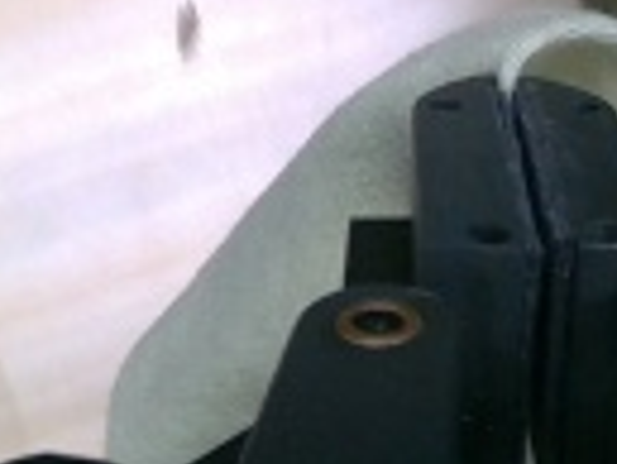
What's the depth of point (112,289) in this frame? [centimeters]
29.1 cm
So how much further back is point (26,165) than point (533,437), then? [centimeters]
20.9 cm
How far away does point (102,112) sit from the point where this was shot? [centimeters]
30.1 cm
